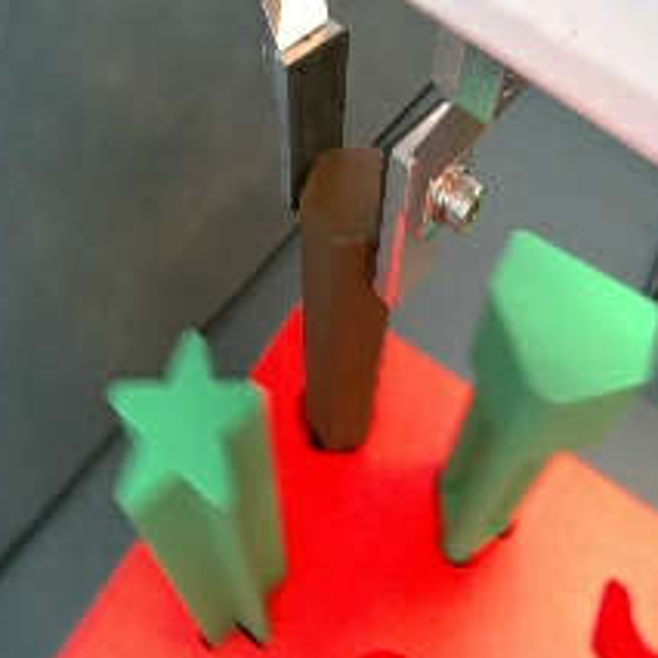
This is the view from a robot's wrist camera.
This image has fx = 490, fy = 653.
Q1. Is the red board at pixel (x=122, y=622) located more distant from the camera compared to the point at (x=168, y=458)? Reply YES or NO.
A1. YES.

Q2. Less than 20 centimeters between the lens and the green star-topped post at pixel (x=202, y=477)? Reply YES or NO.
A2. YES.

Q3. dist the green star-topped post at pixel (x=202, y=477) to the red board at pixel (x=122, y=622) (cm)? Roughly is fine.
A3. 11 centimeters.

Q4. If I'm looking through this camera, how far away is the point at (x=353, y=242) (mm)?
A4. 141 millimeters.

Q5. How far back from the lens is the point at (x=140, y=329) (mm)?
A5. 273 millimeters.

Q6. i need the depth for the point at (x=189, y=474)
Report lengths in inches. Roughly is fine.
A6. 4 inches.

